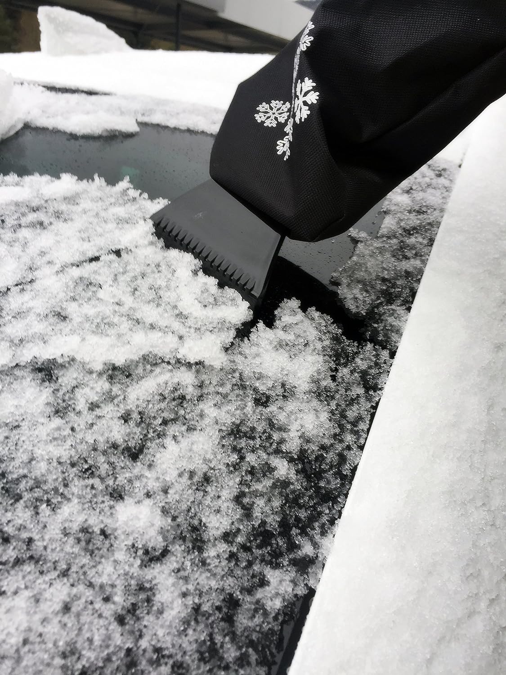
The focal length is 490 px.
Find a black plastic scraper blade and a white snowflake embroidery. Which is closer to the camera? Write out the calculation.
Black plastic scraper blade: at (221, 237), depth ≈ 39.9 cm
White snowflake embroidery: at (297, 99), depth ≈ 35.7 cm
Compare the depths: 35.7 < 39.9
Closer: white snowflake embroidery
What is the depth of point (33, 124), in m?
0.557
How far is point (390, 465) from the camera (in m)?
0.308
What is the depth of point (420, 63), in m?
0.324
